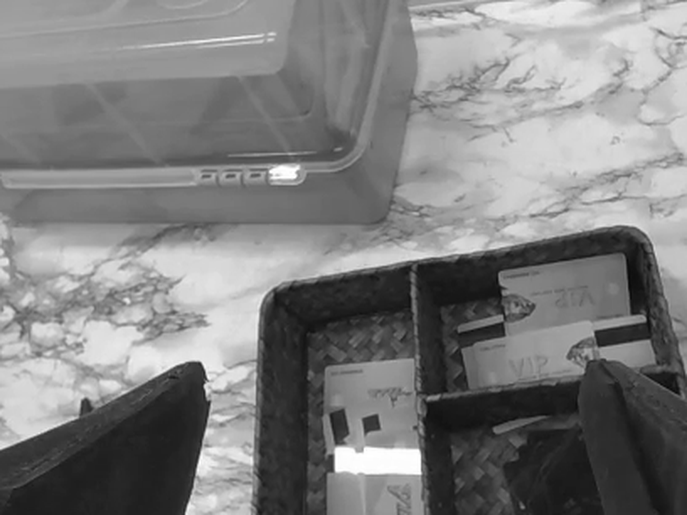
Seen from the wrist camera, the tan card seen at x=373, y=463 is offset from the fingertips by 2.9 cm left.
